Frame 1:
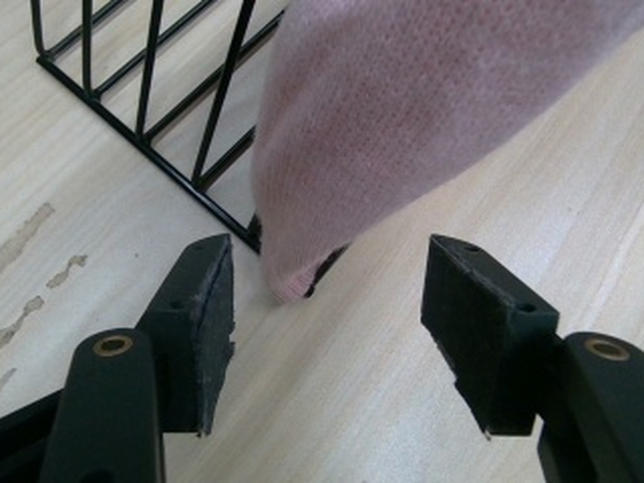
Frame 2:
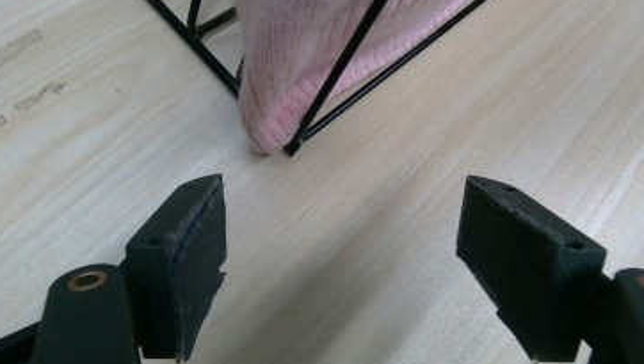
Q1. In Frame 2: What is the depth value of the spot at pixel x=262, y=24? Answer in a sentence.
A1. The spot at pixel x=262, y=24 sits 92 millimetres from the camera.

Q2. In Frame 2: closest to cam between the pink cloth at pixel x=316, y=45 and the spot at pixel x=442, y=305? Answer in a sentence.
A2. For the pink cloth at pixel x=316, y=45 versus the spot at pixel x=442, y=305, closer to the camera is the pink cloth at pixel x=316, y=45.

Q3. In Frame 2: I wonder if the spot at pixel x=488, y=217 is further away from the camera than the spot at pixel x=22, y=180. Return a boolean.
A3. false

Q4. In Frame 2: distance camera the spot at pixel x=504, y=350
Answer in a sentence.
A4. The spot at pixel x=504, y=350 is at a depth of 134 millimetres.

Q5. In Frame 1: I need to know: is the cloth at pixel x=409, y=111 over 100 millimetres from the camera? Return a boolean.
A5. false

